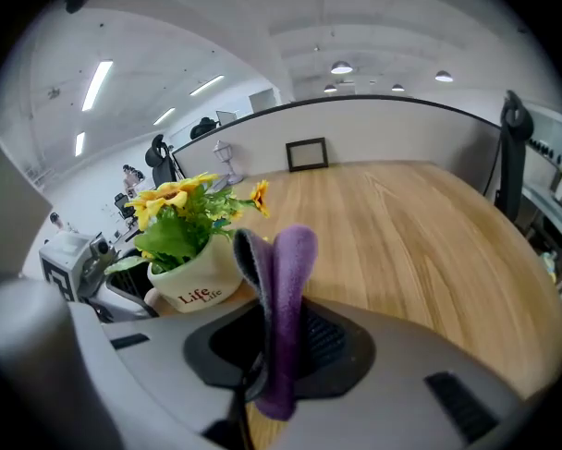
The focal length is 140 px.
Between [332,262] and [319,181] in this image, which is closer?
[332,262]

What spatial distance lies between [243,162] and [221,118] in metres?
3.06

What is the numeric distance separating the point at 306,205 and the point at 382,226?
16.1 cm

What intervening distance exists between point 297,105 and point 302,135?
11.1 cm

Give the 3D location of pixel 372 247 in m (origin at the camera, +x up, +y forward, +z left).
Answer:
(-0.032, 0.183, -0.134)

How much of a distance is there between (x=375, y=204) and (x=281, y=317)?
0.927 ft

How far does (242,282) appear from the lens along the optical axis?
18.7 cm

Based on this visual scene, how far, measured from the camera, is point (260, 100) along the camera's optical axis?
3.58m

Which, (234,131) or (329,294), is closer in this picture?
(329,294)

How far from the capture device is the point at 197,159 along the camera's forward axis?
1.971 feet

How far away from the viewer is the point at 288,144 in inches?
19.63

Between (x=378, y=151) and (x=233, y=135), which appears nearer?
(x=378, y=151)

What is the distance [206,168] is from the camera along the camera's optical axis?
627mm

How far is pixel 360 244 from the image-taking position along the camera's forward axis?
19.2 centimetres

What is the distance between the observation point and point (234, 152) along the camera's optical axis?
0.56 m

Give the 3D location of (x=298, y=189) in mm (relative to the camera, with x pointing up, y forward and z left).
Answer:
(99, 384, -48)

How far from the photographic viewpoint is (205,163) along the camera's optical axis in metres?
0.61

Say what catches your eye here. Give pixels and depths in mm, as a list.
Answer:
- cloth (286, 279): 90 mm
